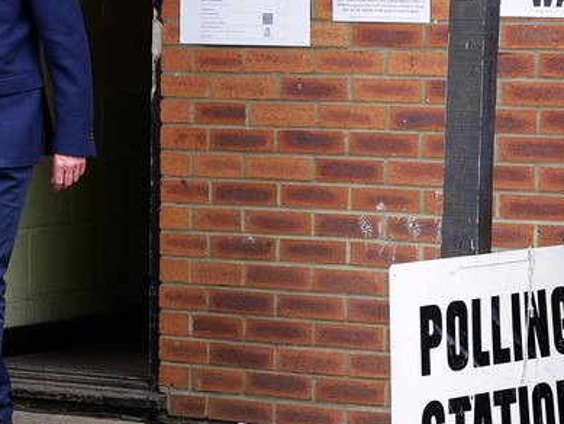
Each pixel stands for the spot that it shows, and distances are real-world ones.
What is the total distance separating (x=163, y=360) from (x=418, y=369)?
174cm

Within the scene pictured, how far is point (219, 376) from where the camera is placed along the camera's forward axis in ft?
22.6

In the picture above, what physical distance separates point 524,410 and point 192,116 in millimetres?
1804

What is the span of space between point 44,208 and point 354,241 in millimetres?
2273

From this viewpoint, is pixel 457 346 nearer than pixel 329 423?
Yes

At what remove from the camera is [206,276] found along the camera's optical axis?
271 inches

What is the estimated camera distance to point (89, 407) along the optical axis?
23.4ft

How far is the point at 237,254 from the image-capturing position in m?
6.81

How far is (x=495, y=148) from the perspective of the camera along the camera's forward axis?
6362 millimetres

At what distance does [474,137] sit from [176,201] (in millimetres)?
1631

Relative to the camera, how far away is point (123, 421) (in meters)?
6.98

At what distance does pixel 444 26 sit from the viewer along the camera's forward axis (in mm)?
6454

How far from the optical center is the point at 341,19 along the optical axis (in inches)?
260

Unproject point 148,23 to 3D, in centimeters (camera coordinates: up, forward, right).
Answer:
(90, 912, -64)

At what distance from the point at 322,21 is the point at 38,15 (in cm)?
109

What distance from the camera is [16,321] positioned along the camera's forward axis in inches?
325

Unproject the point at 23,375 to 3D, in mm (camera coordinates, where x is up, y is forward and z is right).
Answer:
(-636, 7452, -1006)

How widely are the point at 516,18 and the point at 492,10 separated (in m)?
0.77

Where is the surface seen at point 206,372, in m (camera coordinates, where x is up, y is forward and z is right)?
(-0.58, 6.90, -0.27)

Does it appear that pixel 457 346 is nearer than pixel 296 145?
Yes

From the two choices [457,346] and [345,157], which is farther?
[345,157]
